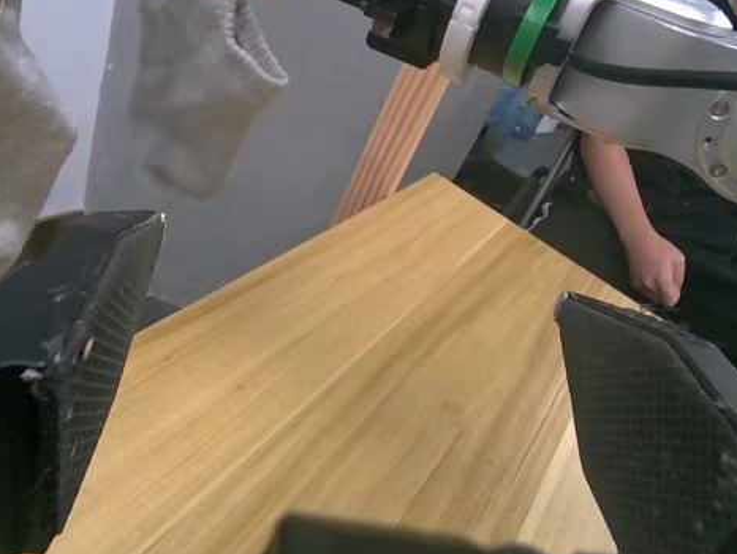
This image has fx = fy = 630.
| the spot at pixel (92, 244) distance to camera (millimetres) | 73 |
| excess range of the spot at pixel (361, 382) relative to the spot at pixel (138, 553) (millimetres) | 121 |
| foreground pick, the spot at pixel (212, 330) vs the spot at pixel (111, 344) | spot at pixel (111, 344) |
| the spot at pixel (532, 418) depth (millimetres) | 401 |
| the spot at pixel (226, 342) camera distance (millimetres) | 391 |
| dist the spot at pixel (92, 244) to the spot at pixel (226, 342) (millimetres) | 326 |
